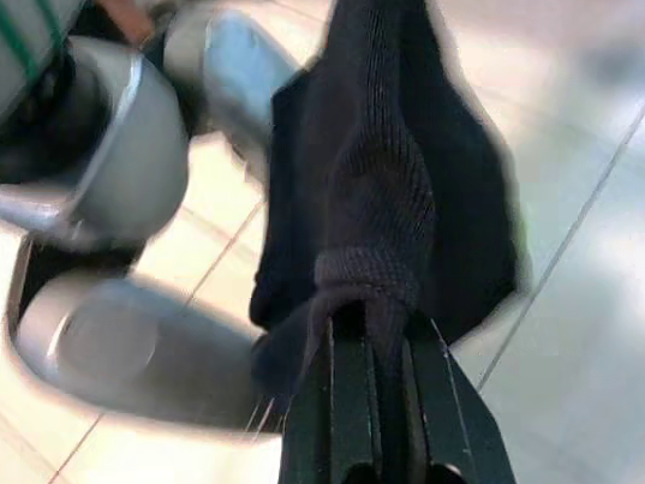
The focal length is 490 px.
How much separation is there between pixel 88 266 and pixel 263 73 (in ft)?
0.602

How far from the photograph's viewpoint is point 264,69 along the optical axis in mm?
362

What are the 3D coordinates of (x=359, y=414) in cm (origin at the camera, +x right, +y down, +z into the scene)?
(0.5, 2.4, 6.8)

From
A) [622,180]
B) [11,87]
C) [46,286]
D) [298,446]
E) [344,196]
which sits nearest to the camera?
[298,446]

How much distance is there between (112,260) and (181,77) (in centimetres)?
13.6

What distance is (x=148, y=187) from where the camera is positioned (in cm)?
27.9

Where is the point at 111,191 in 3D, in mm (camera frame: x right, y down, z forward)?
(-111, -26, 255)

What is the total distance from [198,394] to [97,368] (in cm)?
6.8

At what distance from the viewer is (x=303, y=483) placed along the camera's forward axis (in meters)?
0.062

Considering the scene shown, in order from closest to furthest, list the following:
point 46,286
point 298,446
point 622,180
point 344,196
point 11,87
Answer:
point 298,446 < point 344,196 < point 11,87 < point 46,286 < point 622,180

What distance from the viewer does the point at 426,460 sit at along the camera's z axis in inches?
2.56

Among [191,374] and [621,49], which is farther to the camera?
[621,49]

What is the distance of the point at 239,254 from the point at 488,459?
0.888m

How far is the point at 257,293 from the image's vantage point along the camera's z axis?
9.48 inches

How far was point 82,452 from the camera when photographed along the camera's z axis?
87.6cm

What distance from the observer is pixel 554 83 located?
909 millimetres

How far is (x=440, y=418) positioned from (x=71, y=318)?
27.5cm

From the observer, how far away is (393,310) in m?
0.082

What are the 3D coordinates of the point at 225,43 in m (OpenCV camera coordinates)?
(-0.067, -0.137, 0.338)

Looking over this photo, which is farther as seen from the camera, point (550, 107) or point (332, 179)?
point (550, 107)

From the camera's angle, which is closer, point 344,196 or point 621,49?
point 344,196

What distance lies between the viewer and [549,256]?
2.627 feet
